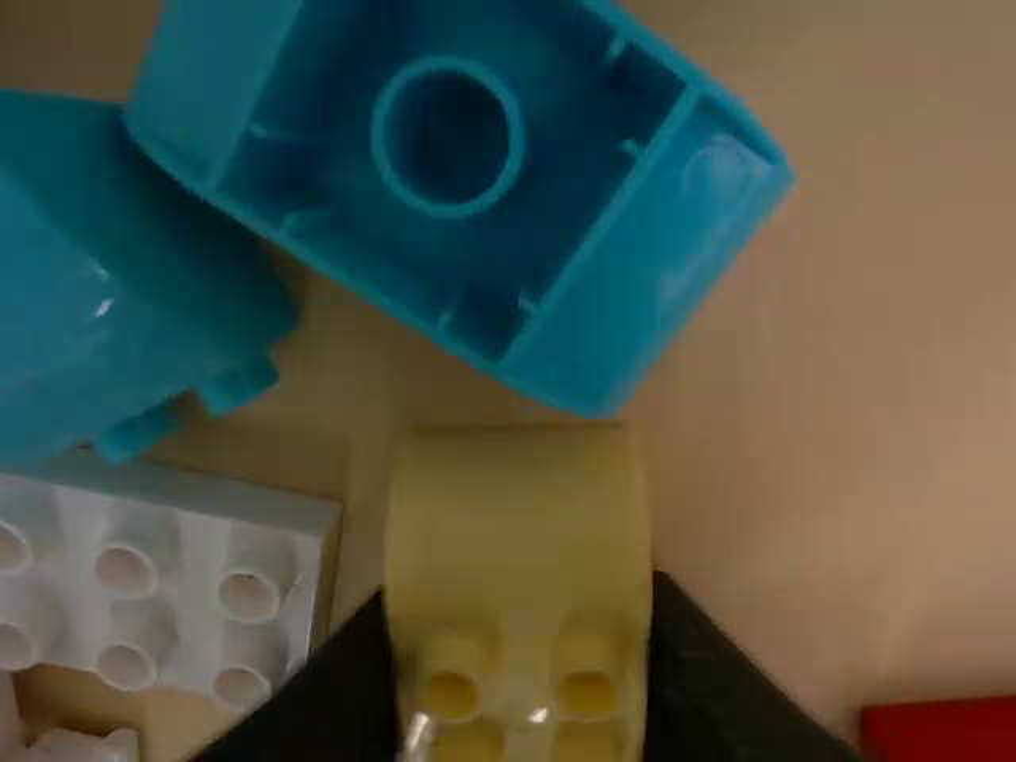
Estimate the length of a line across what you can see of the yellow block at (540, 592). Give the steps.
Real size ~ 3.1 cm
Edge pixels: (383, 592), (651, 592)
Size in pixels = 651 - 383 = 268 px
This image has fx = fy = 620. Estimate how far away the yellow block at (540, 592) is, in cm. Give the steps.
Depth = focal length * real size / size in pixels = 620 * 3.1 / 268 = 7.2 cm
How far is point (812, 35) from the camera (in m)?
0.070
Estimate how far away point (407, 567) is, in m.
0.070
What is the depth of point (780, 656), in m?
0.101
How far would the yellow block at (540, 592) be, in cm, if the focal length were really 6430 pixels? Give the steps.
Depth = focal length * real size / size in pixels = 6430 * 3.1 / 268 = 74.4 cm
